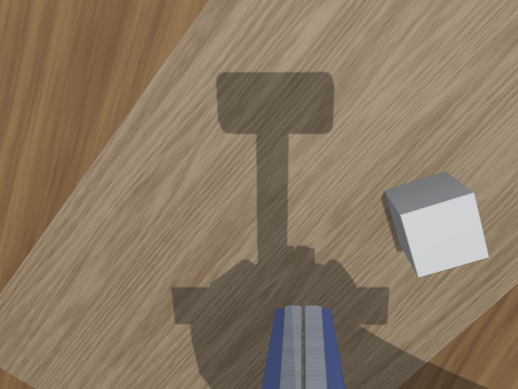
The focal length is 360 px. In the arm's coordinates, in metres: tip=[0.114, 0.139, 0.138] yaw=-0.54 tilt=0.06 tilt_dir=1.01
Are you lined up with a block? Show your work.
Block: pixel (437, 223)
Spot straight below the gripper: (302, 245)
Gap right in the image ≈ 0.055 m
Gap up in the image ≈ 0.025 m
Image right, in the arm's axes = (cos(yaw), sin(yaw)) = (cos(-0.54), sin(-0.54)) = (0.858, -0.514)
Image up, in the arm's axes = (-sin(yaw), cos(yaw)) = (0.514, 0.858)
Move = gap right × image right + gap up × image up = 0.055 × (0.858, -0.514) + 0.025 × (0.514, 0.858) = (0.060, -0.007) m
Goal = tip + move = (0.114, 0.139) + (0.060, -0.007) = (0.174, 0.132) m
Length of the move = √(0.060² + (-0.007)²) = 0.060 m
Lined up (within 0.02 m)? 0.060 ≥ 0.02, so no
